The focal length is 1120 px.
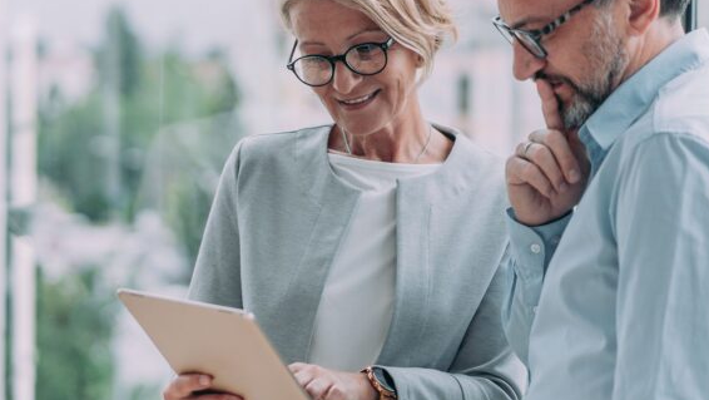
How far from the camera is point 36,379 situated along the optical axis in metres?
2.02

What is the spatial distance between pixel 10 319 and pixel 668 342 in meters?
1.33

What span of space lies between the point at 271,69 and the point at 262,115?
0.09 meters

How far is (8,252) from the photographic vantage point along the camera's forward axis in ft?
6.54

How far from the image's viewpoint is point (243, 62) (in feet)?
6.70

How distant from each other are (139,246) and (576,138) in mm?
972

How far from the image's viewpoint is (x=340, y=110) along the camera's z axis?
152cm

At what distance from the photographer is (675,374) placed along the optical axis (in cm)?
103

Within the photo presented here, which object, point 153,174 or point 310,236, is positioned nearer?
point 310,236

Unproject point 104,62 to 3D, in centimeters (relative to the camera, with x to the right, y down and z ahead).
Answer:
(-44, -24, 200)

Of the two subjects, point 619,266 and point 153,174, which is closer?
point 619,266

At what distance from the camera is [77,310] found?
202 centimetres

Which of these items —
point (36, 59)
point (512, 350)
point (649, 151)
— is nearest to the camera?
point (649, 151)

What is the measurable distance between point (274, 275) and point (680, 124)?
671mm

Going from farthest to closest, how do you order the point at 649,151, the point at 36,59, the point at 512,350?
the point at 36,59 > the point at 512,350 > the point at 649,151

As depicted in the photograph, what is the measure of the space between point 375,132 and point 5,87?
0.76 m

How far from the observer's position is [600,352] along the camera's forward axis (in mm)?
1162

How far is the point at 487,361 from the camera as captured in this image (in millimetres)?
1568

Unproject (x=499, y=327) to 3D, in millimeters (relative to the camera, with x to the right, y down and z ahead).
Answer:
(202, 179, 1564)

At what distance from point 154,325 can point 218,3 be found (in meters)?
0.82

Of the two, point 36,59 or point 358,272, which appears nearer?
point 358,272

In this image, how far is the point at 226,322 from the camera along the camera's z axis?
4.12 feet

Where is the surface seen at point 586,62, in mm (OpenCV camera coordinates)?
(252, -150, 1210)
